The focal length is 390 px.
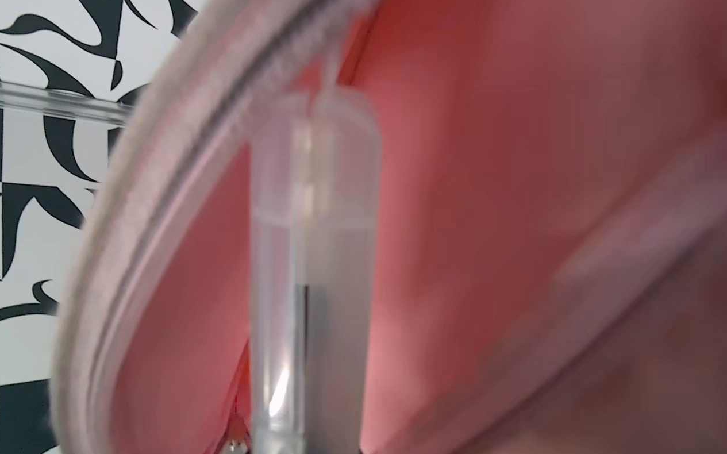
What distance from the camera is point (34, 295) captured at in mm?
597

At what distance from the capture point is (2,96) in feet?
1.985

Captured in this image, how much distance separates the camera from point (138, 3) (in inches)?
20.02

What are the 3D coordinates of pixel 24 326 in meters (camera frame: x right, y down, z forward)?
(-0.585, 0.160, 0.581)

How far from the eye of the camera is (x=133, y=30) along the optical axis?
0.550 metres

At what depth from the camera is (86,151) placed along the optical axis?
68.7 cm

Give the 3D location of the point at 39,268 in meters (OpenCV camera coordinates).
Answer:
(-0.580, 0.068, 0.609)

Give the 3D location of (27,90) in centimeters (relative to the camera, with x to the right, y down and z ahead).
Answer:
(-61.2, -23.5, 62.8)

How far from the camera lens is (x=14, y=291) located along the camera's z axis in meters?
0.581

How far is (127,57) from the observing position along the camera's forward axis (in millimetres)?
602

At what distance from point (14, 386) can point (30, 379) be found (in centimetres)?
2.3

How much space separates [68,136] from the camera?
671 millimetres

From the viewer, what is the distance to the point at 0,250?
22.74 inches
